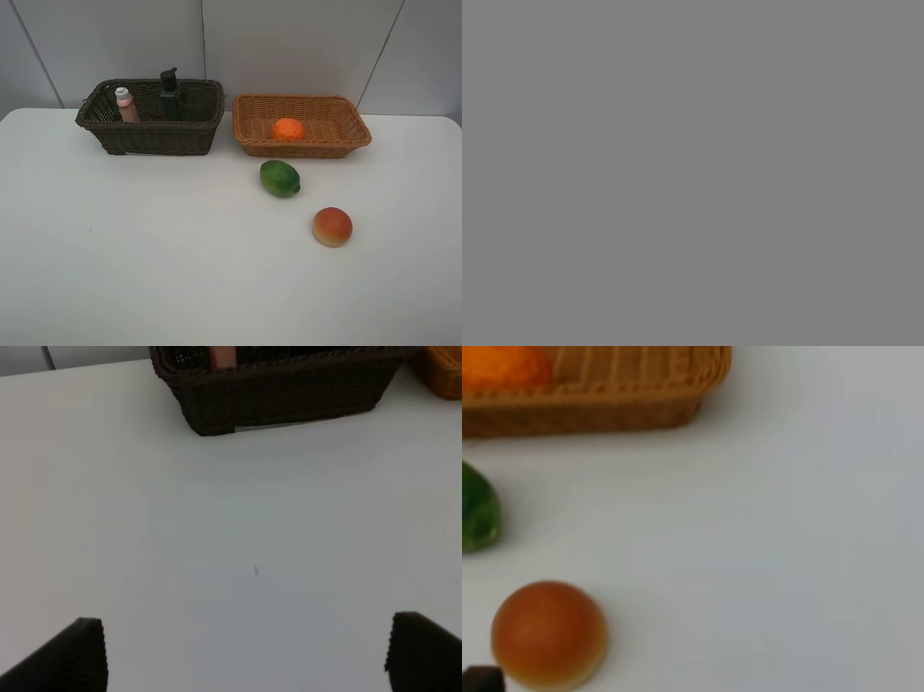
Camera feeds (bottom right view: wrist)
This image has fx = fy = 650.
* **the red-orange peach-like fruit @ x=548, y=634 width (real):** 6.7 cm
* **Distance (the orange @ x=497, y=360, the red-orange peach-like fruit @ x=548, y=634):** 21.9 cm
